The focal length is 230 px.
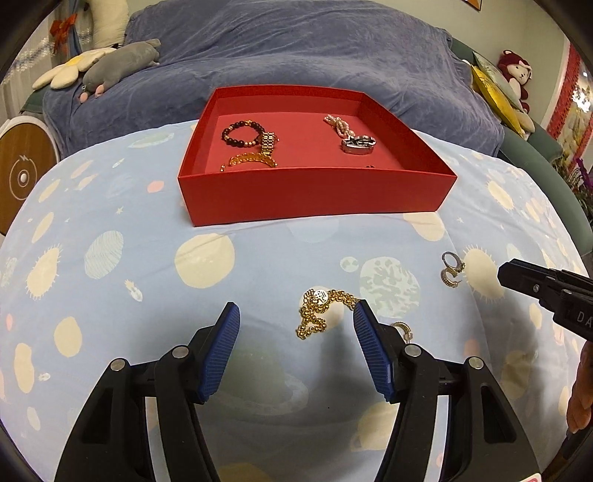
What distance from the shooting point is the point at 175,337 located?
0.120 m

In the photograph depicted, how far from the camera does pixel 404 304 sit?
0.488 feet

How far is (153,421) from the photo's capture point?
0.278 ft

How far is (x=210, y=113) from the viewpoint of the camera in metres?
0.237

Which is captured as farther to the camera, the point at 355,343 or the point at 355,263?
the point at 355,263

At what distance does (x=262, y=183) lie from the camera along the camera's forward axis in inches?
5.91

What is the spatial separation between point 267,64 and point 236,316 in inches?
32.92

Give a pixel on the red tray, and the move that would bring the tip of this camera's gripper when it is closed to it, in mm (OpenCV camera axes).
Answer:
(315, 198), offset (14, -73, 41)

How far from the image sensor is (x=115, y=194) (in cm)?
18.6

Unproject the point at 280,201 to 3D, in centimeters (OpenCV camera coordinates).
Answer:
(-1.3, -3.5, 16.7)

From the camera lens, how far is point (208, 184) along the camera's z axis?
0.141 metres

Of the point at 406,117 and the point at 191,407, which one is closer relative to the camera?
the point at 191,407

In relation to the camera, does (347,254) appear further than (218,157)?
No

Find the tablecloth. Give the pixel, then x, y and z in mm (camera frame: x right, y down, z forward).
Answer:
[111, 297], at (-138, 35, 126)

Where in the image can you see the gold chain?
(321, 310)

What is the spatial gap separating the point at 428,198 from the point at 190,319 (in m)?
0.224

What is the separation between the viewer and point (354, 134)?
0.288m

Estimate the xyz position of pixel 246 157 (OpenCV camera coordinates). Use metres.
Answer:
(-0.054, -0.097, 0.225)

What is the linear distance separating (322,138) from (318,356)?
0.259 m

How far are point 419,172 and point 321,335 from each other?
147mm
